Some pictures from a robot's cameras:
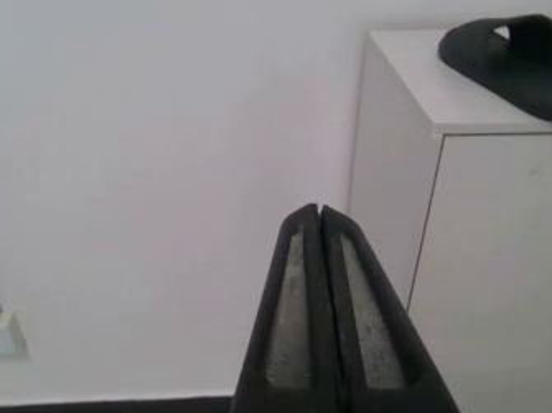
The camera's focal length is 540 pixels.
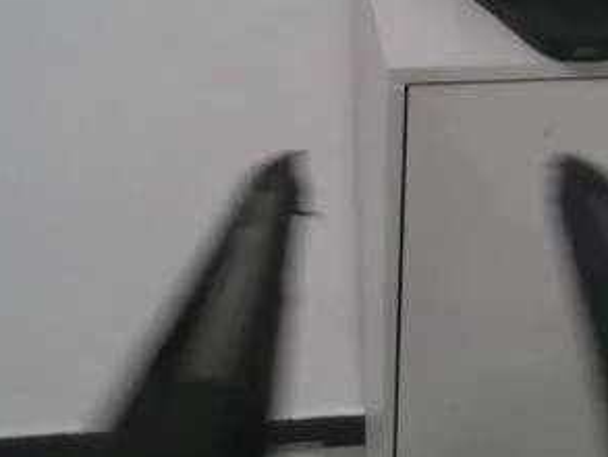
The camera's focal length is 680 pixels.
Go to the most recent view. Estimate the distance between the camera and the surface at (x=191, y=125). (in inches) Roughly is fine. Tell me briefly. Estimated at 29 inches.
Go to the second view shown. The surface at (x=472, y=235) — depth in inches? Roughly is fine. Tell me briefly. Close to 18 inches.
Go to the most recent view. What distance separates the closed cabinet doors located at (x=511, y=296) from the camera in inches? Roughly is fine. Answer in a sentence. I'd say 19 inches.
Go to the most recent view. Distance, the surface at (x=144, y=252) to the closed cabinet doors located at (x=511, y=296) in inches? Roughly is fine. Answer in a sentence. That's roughly 19 inches.
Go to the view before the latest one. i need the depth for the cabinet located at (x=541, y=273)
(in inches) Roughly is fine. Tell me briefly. Looks like 22 inches.
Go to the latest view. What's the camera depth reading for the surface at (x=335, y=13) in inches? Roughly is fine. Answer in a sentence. The depth is 26 inches.
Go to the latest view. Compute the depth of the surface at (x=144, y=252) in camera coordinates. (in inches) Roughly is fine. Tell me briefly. Looks like 33 inches.
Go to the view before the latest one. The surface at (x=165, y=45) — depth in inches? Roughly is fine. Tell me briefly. 27 inches, roughly.
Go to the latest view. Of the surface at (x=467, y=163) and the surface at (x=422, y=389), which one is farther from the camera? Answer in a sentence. The farther one is the surface at (x=422, y=389).
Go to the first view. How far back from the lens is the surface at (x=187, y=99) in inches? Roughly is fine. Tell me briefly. 29 inches, roughly.
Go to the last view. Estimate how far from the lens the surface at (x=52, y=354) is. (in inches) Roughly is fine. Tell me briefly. Estimated at 37 inches.
